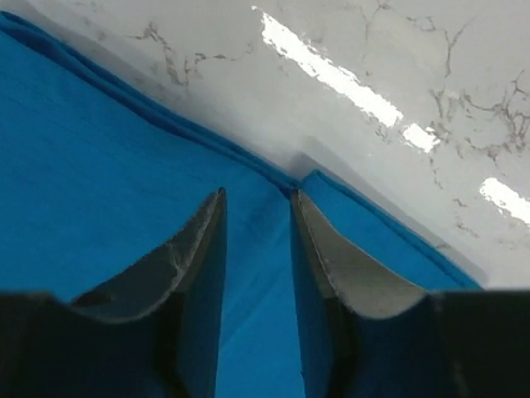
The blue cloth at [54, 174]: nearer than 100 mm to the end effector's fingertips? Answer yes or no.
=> yes
